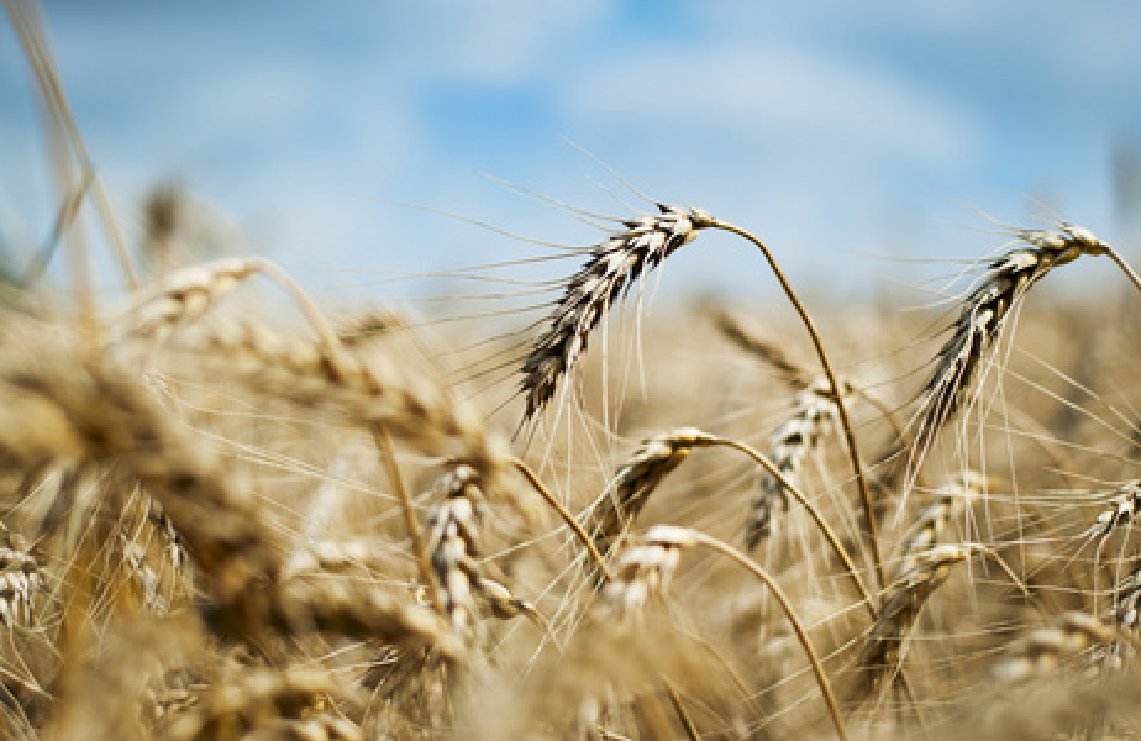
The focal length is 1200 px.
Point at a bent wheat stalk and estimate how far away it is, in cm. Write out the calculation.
Location: (833, 386)
Edges: (737, 226), (882, 581)
Size in pixels = √((882 - 737)² + (581 - 226)²) = 383 px
Real size ≈ 13.9 cm
Distance from the camera = focal length × real size / size in pixels = 1200 × 13.9 / 383 = 43.6 cm
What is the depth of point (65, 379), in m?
0.253
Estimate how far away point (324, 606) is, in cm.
28.6
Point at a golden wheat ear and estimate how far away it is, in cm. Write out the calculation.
Location: (601, 297)
Edges: (524, 423), (675, 206)
Size in pixels = √((675 - 524)² + (423 - 206)²) = 264 px
Real size ≈ 8.2 cm
Distance from the camera = focal length × real size / size in pixels = 1200 × 8.2 / 264 = 37.3 cm
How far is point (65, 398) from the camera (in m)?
0.250
